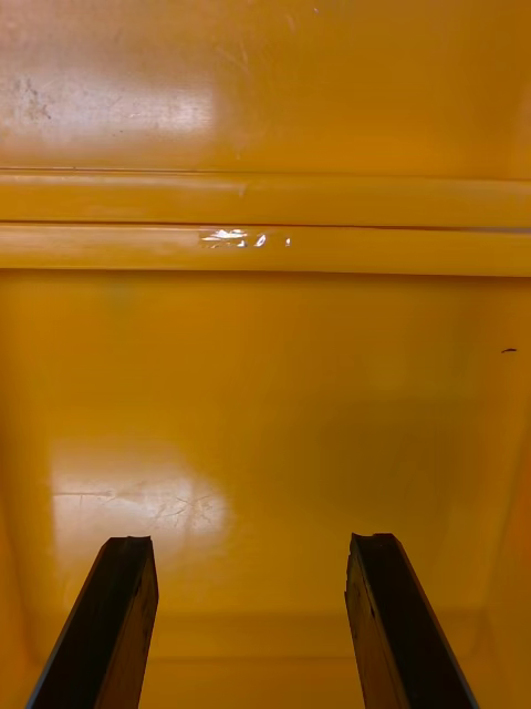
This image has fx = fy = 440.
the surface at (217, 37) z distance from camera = 0.184 m.
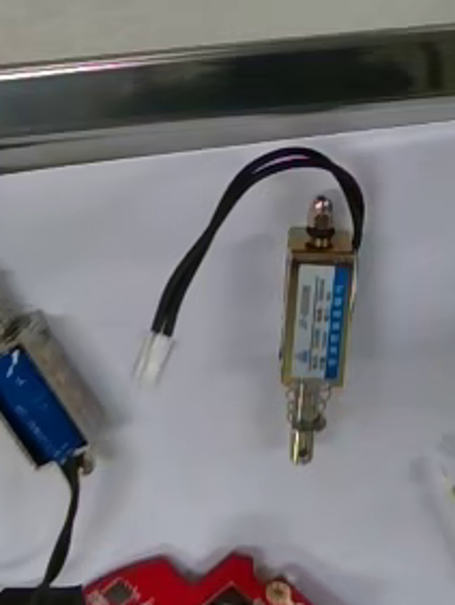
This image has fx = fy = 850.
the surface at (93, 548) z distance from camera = 0.214 m.
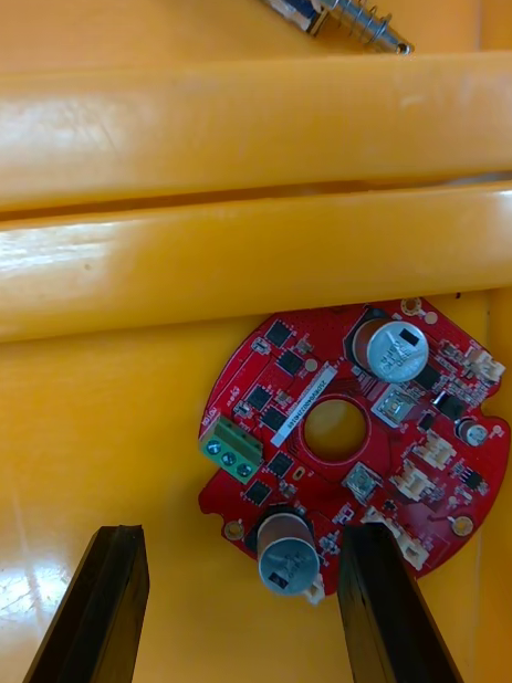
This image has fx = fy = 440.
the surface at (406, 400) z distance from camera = 0.128 m.
